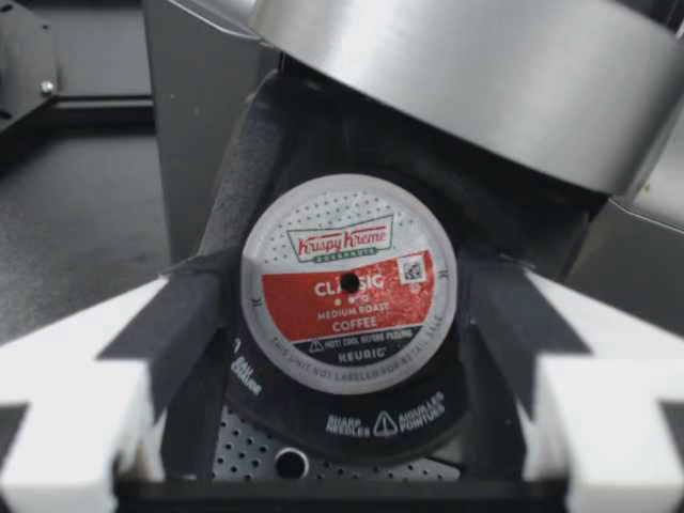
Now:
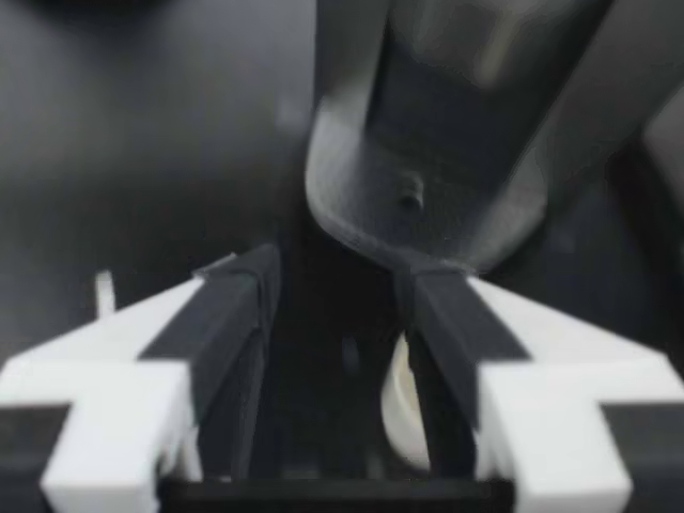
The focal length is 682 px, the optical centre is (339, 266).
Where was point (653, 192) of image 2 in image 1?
hidden
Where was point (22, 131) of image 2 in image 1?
out of view
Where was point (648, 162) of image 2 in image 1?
hidden
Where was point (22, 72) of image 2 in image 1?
out of view
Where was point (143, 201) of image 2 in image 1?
out of view
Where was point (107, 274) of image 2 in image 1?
out of view
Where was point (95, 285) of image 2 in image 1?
out of view
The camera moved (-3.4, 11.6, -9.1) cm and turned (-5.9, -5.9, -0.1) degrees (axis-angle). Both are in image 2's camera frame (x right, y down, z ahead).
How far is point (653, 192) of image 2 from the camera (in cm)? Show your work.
Same point in image 1: hidden, so can't triangulate
Depth by eye ~ 57.1 cm
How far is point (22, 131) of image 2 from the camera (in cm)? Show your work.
Same point in image 1: out of view, so can't triangulate
Depth by eye ~ 51.7 cm
